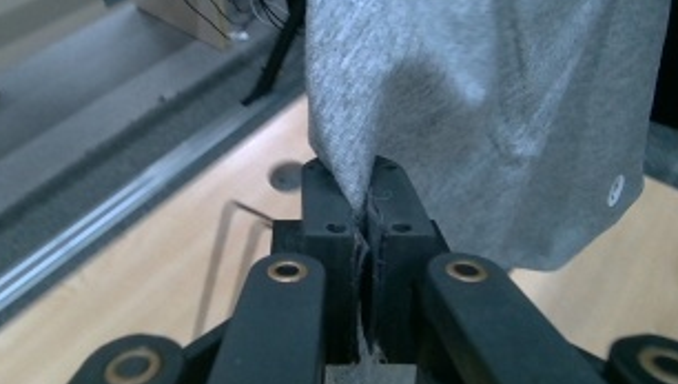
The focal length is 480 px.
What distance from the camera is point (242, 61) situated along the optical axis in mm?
1690

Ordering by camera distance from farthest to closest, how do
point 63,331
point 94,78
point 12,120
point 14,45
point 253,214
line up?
point 94,78 → point 12,120 → point 14,45 → point 253,214 → point 63,331

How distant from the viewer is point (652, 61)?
20.4 cm

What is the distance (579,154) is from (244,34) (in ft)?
5.730

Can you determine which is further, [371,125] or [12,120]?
[12,120]

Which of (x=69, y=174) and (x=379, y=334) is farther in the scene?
(x=69, y=174)

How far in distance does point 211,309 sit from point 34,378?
16.6 cm

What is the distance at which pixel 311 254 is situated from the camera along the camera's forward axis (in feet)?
0.272

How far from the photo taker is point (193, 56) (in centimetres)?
171.2

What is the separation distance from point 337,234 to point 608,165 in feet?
0.634

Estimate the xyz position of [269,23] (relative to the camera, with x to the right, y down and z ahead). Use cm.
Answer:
(-27.6, -66.1, 183.8)

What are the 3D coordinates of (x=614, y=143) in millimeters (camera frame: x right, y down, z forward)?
(123, -22, 224)

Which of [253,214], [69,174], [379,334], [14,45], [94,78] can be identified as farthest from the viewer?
[94,78]

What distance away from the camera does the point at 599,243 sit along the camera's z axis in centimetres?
50.5

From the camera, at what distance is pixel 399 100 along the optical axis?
0.401ft

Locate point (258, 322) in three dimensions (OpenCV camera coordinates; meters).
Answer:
(-0.011, 0.017, 0.063)

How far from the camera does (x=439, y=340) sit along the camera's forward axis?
7.4 centimetres

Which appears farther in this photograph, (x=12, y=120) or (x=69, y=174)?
(x=12, y=120)

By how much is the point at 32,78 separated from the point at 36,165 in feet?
1.537

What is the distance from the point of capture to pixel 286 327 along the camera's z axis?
0.062m

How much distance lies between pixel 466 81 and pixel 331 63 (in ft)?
0.182

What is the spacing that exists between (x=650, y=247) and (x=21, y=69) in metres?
1.964

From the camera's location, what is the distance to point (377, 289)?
0.279ft
